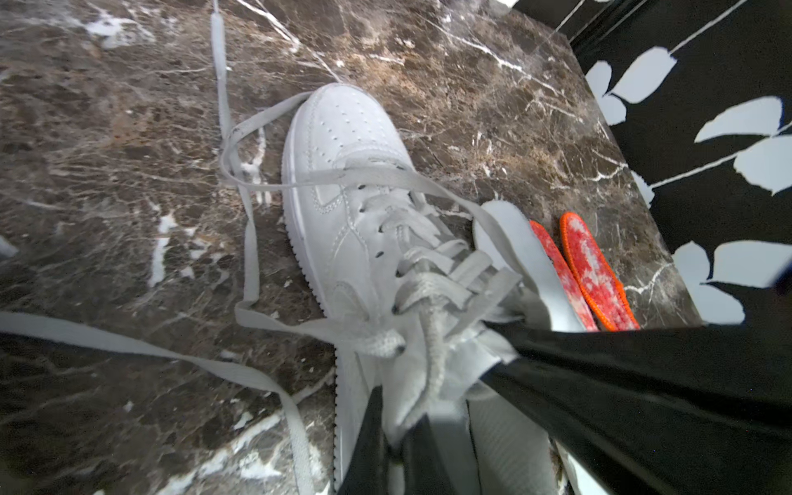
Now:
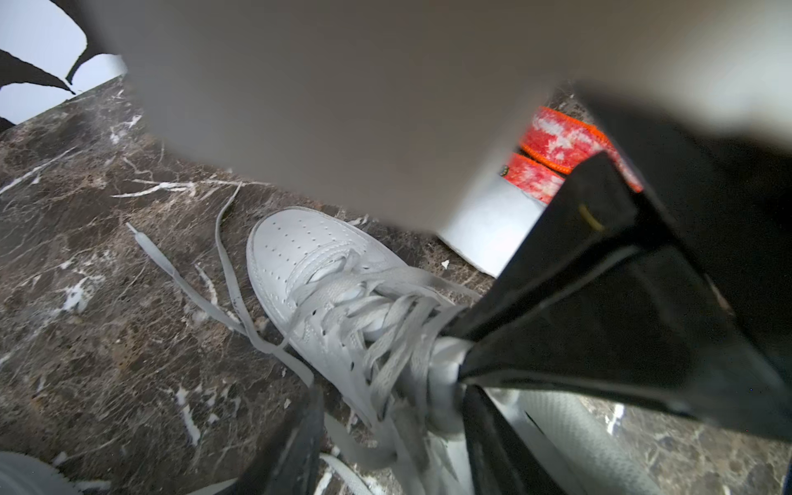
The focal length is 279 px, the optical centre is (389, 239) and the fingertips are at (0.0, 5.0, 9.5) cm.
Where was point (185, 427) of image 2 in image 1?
[150, 258]
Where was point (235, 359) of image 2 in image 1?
[246, 233]
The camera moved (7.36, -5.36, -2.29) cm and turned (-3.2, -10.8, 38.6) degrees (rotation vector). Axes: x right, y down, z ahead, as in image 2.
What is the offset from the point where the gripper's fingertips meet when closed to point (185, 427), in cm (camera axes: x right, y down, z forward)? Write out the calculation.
Match in image 1: (150, 258)
Lens distortion: small
Corrected for the turn = (150, 258) rotated by (3.2, 10.8, -38.6) degrees = (277, 353)
Disparity in x = 277 - 185 = 92 px
Pixels from centre = 277 - 389 = -112 px
Depth = (focal length * move right - pixels from centre * move ahead) / disparity = (279 * 7.36 - (-112) * (-2.29)) / 92 = (2053.44 - 256.48) / 92 = 1796.96 / 92 = 19.5 cm
Right of the camera: about -14.3 cm
Down from the camera: about 12.3 cm
Offset = (right, down, depth) - fingertips = (-14.3, 12.3, 19.5) - (0.0, 5.0, 9.5) = (-14.3, 7.3, 10.0) cm
If I closed now, would that point be between the fingertips? no
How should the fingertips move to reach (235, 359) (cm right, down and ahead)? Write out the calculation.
Match in image 1: (246, 233)
Lens distortion: small
Corrected for the turn = (246, 233) rotated by (3.2, 10.8, -38.6) degrees = (324, 287)
Disparity in x = 324 - 235 = 89 px
Pixels from centre = 324 - 389 = -65 px
Depth = (focal length * move right - pixels from centre * move ahead) / disparity = (279 * 7.36 - (-65) * (-2.29)) / 89 = (2053.44 - 148.85) / 89 = 1904.59 / 89 = 21.4 cm
Right of the camera: about -11.8 cm
Down from the camera: about 8.6 cm
Offset = (right, down, depth) - fingertips = (-11.8, 8.6, 21.4) - (0.0, 5.0, 9.5) = (-11.8, 3.6, 11.9) cm
If I closed now, would that point be between the fingertips? no
